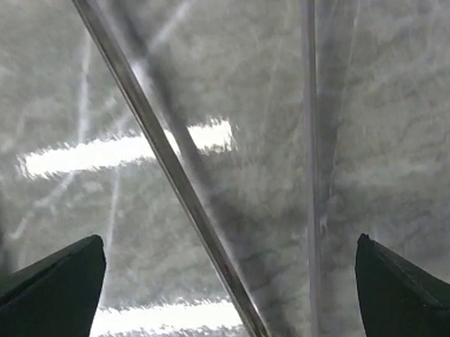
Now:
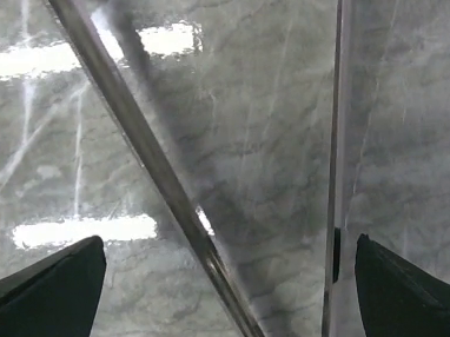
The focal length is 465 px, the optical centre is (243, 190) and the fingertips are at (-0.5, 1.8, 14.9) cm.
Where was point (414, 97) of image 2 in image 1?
[370, 116]
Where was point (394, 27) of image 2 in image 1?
[350, 66]
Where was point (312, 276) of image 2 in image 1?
[301, 268]
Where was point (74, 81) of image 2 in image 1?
[117, 115]
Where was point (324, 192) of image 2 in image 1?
[306, 195]
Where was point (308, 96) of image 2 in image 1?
[290, 119]
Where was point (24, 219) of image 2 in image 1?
[71, 227]
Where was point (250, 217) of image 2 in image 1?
[249, 218]
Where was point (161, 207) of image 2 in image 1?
[179, 212]
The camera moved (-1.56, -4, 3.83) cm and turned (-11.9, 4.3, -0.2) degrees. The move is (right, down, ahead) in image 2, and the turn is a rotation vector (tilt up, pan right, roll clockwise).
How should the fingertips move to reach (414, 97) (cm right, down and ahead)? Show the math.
Same point in image 1: (370, 116)
Lens distortion: small
With the camera's turn undone = (370, 116) rotated by (11.9, -4.3, 0.2) degrees = (340, 15)
Disparity in y = 15 - 97 = -82 px
Pixels from centre = 15 - 190 = -175 px
Depth = (focal length * move down - pixels from centre * move ahead) / disparity = (465 * (-4) - (-175) * 3.83) / (-82) = (-1860 - (-670.25)) / (-82) = -1189.75 / (-82) = 14.5 cm
Right of the camera = (x - centre x) * depth / focal length = (414 - 243) * 14.5 / 465 = 5.3 cm
Down from the camera = (y - centre y) * depth / focal length = (97 - 190) * 14.5 / 465 = -2.9 cm
Offset = (right, down, depth) - fingertips = (5.3, -2.9, 14.5) - (-0.5, 1.8, 14.9) = (5.8, -4.7, -0.4) cm
Would the fingertips close on that exact spot? no
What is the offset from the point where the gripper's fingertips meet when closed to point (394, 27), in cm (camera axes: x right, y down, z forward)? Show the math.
Same point in image 1: (350, 66)
Lens distortion: small
With the camera's turn undone = (350, 66) rotated by (11.9, -4.3, 0.2) degrees = (322, -42)
Disparity in x = 322 - 394 = -72 px
Pixels from centre = 322 - 243 = 79 px
Depth = (focal length * move right - pixels from centre * move ahead) / disparity = (465 * (-1.56) - 79 * 3.83) / (-72) = (-725.4 - 302.57) / (-72) = -1027.97 / (-72) = 14.3 cm
Right of the camera = (x - centre x) * depth / focal length = (394 - 243) * 14.3 / 465 = 4.6 cm
Down from the camera = (y - centre y) * depth / focal length = (27 - 190) * 14.3 / 465 = -5.0 cm
Offset = (right, down, depth) - fingertips = (4.6, -5.0, 14.3) - (-0.5, 1.8, 14.9) = (5.1, -6.8, -0.6) cm
Would the fingertips close on that exact spot? no
